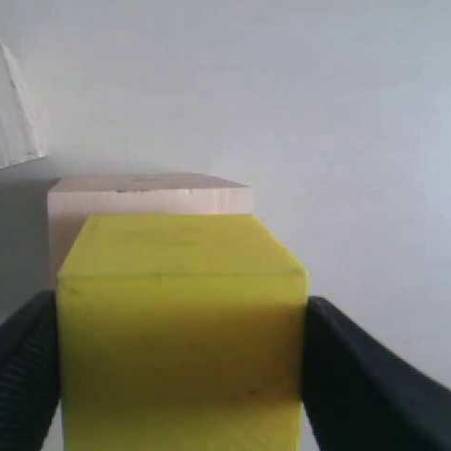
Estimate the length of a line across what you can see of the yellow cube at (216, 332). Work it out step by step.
Actual span ≈ 5.6 cm
Opposite edges: (59, 332), (302, 332)
Span in pixels = 302 − 59 = 243 px
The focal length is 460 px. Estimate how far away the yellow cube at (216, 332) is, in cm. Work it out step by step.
Depth = focal length × actual span / span in pixels = 460 × 5.6 / 243 = 10.6 cm
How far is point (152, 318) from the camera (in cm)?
10.7
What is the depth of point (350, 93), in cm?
26.7
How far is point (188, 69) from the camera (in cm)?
24.9
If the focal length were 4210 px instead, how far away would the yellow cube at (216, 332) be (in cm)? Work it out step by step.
Depth = focal length × actual span / span in pixels = 4210 × 5.6 / 243 = 97.0 cm
